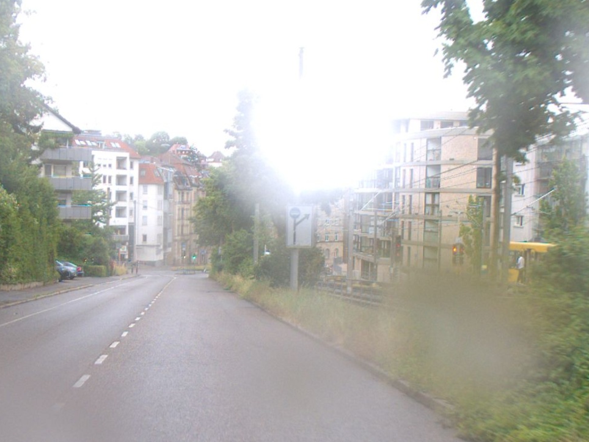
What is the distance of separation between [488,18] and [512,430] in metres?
5.77

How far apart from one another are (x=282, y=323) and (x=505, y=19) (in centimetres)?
1645

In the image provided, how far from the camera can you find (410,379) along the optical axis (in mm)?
12803

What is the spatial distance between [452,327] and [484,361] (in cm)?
202

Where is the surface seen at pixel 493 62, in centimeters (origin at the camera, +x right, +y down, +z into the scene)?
(232, -176, 1179)

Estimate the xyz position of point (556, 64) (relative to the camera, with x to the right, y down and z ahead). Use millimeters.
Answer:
(3141, -1791, 12197)

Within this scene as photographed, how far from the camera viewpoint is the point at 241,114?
135 feet

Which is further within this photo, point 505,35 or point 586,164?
point 586,164

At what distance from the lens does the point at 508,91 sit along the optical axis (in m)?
11.7

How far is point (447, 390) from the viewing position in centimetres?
1138

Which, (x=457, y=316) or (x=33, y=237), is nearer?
(x=457, y=316)

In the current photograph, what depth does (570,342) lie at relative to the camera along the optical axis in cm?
963

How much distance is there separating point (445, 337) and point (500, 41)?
3.99 m

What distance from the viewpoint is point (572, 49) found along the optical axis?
1195 centimetres

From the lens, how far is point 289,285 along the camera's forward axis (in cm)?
3648

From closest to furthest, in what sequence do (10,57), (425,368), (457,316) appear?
(425,368)
(457,316)
(10,57)

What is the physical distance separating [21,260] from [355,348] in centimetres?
3480

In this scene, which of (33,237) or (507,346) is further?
(33,237)

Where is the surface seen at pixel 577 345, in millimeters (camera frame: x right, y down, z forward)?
(2710, 1147, 9626)

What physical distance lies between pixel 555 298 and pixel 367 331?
22.4ft

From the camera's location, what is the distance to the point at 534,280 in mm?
10992

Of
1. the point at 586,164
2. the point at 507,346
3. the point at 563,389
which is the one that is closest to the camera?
the point at 563,389

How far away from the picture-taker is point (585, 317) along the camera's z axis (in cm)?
997
